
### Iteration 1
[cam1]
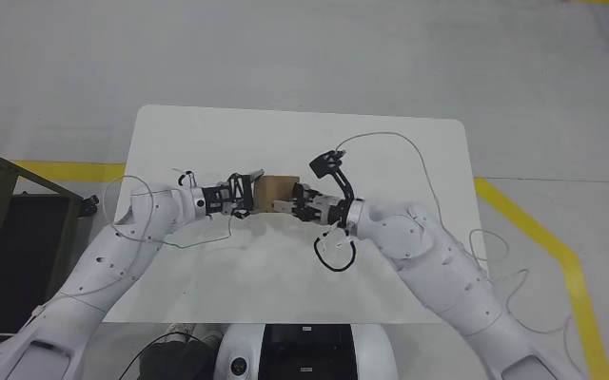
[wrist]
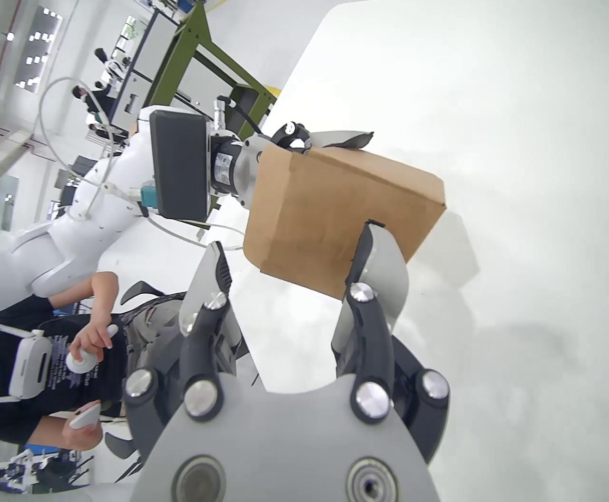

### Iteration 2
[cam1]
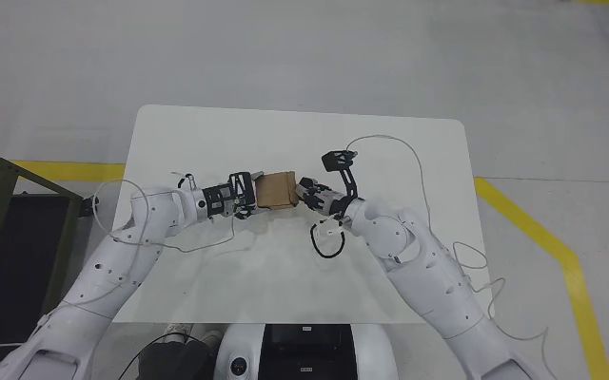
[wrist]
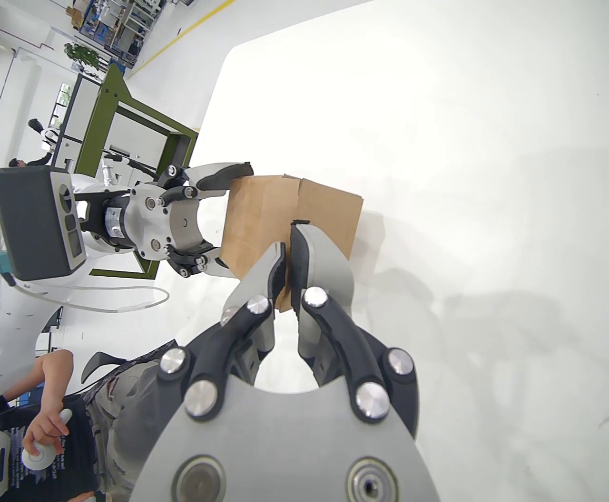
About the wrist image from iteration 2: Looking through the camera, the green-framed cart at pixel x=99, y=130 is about 0.71 m away.
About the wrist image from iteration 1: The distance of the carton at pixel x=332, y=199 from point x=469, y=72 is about 0.26 m.
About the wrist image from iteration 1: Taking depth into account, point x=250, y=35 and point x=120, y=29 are 3.85 m apart.
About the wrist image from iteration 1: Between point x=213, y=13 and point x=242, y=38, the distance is 2.30 m.
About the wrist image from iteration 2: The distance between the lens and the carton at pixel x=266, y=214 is 0.15 m.
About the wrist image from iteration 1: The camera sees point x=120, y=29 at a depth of 3.99 m.
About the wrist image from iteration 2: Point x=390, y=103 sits 0.22 m from the camera.
